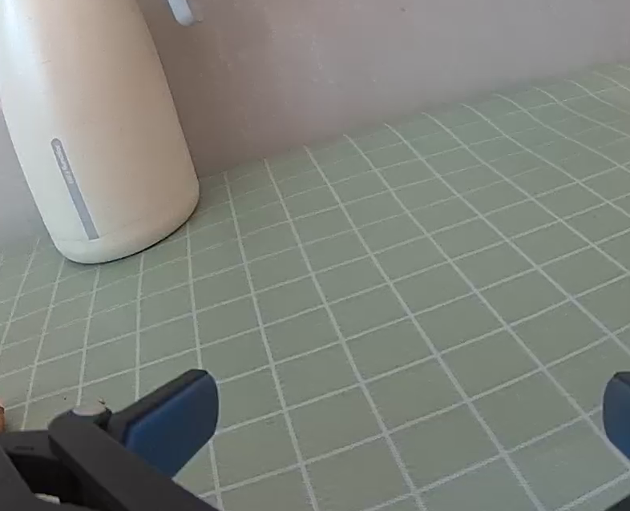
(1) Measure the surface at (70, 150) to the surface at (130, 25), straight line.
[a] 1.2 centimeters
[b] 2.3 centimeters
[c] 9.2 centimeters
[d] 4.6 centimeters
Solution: c
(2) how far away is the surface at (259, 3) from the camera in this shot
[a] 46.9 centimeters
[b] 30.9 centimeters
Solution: a
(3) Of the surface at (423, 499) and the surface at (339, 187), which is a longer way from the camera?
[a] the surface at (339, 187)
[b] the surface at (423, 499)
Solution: a
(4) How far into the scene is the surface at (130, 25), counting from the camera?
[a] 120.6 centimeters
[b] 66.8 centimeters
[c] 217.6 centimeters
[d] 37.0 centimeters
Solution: d
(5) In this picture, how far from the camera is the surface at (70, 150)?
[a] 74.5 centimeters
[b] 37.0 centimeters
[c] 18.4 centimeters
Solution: b
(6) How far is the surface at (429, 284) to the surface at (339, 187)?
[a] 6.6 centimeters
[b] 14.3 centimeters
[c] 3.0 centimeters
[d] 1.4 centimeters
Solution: b
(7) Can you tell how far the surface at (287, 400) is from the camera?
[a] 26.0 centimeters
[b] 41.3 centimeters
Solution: a
